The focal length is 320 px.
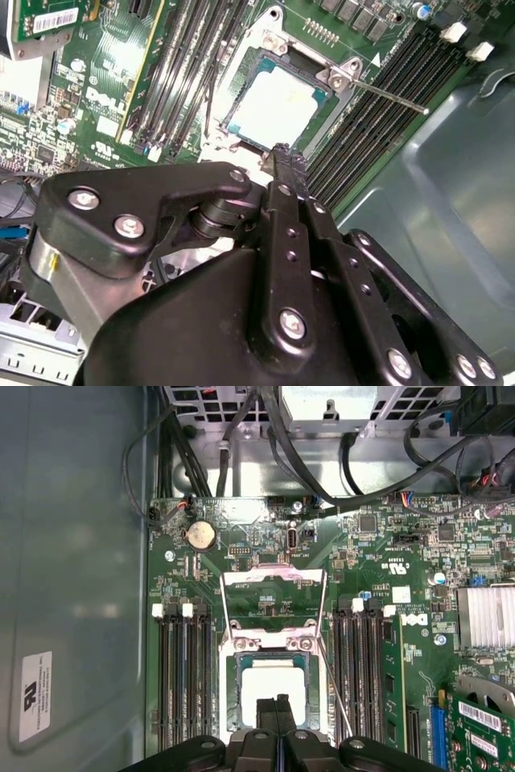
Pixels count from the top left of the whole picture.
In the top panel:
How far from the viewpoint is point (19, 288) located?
245 millimetres

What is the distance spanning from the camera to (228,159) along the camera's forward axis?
224 millimetres

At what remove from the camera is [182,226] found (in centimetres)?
10.7

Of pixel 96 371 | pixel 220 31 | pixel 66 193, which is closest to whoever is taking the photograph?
pixel 96 371

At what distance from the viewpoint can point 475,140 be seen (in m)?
0.17

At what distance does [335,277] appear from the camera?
8.9 cm

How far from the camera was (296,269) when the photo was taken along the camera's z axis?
3.11 inches

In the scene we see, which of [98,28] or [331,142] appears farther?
[331,142]

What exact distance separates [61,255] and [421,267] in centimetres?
16.5

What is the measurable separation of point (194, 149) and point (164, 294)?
17.4cm

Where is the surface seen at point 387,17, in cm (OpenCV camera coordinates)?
(7.3, -9.7, 17.6)

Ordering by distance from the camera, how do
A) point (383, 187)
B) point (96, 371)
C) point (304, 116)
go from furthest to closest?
point (383, 187) → point (304, 116) → point (96, 371)

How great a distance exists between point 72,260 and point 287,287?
0.156 ft

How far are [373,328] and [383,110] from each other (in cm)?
16.8

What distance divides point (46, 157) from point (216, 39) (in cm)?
15.6

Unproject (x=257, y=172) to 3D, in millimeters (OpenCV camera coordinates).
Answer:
(1, -14, 230)

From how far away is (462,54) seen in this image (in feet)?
0.58

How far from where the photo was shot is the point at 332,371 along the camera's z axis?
65mm

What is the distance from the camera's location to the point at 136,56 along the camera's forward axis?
193mm

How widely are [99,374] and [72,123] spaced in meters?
0.21

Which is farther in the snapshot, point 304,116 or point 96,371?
point 304,116

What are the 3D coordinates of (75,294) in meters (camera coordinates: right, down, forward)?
(-0.038, 0.022, 0.066)

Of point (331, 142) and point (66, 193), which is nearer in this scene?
point (66, 193)
